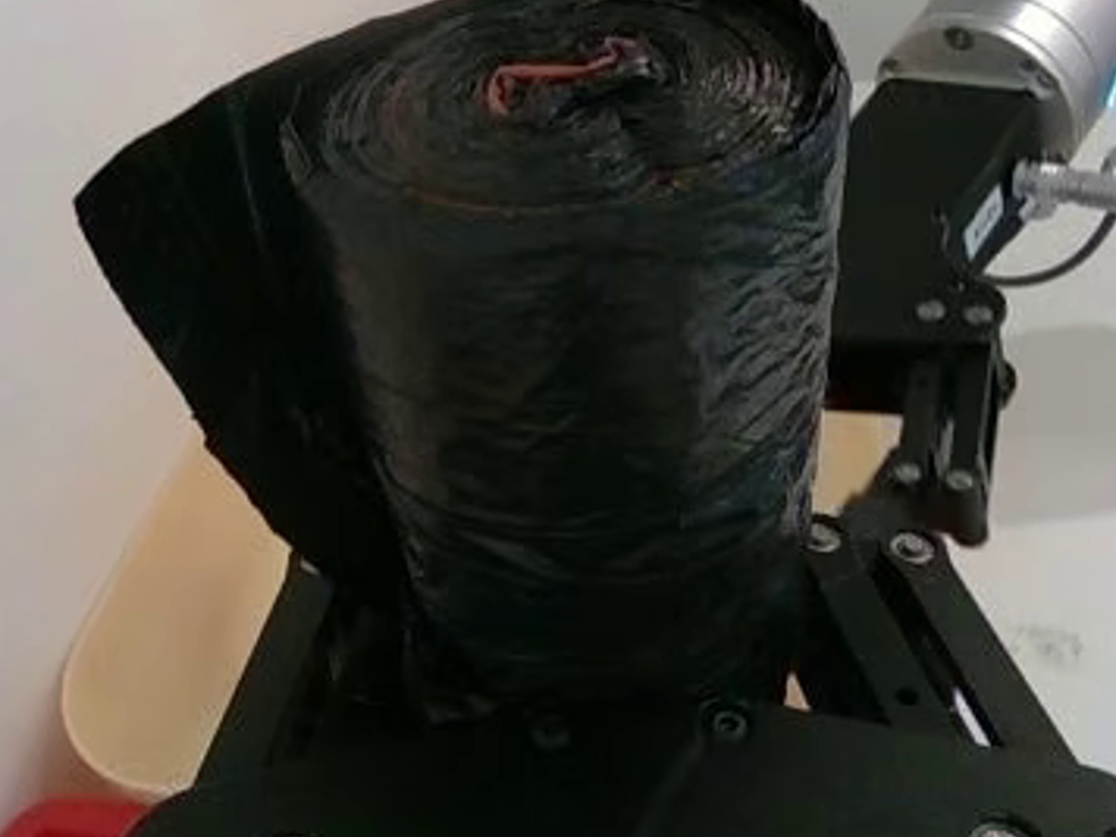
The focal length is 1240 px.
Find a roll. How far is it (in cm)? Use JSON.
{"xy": [575, 336], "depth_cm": 9.1}
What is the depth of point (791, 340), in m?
0.101
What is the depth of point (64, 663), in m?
0.401
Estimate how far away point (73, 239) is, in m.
0.419
